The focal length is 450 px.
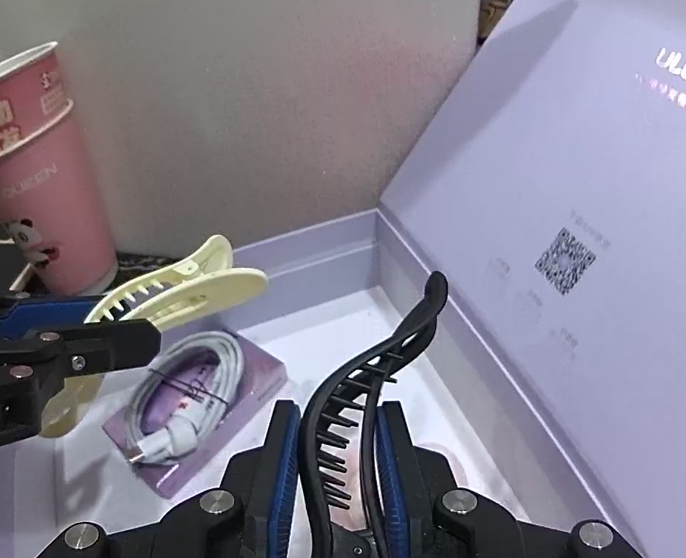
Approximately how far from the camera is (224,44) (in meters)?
0.21

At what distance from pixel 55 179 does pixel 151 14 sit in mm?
116

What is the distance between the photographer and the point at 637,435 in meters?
0.11

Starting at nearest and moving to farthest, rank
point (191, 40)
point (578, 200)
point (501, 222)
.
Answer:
point (578, 200), point (501, 222), point (191, 40)

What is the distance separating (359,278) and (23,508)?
224 millimetres

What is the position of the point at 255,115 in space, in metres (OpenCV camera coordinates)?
(-0.047, -0.089, 0.232)

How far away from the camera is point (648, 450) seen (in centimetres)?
11.0

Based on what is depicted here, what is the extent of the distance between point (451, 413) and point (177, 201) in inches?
8.43

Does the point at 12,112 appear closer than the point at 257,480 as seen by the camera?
No

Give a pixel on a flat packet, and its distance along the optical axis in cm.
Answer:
(267, 376), 21.8 cm

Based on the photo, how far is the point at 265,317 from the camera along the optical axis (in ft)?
0.86

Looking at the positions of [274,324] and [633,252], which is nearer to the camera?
[633,252]

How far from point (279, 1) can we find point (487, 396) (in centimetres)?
20.5

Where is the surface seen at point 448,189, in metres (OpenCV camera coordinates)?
(0.049, -0.042, 0.205)

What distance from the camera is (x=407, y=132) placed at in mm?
228

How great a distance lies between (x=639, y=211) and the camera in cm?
12.9

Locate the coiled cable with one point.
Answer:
(190, 390)

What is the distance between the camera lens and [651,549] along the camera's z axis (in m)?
0.10

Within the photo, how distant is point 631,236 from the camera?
13.0 centimetres
